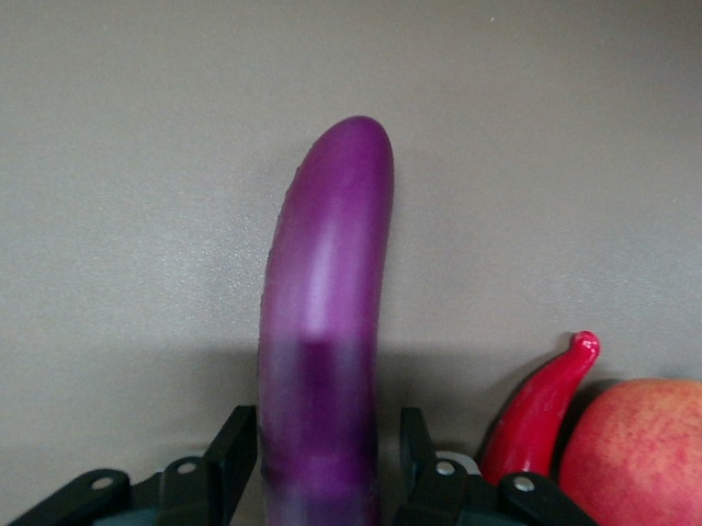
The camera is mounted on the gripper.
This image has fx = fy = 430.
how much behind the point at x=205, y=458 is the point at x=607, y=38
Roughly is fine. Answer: Approximately 8 cm.
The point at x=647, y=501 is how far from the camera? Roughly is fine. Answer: I'd say 12 cm.
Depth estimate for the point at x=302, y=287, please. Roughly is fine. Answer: Close to 12 cm.
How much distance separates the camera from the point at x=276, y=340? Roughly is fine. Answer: It's 12 cm away.
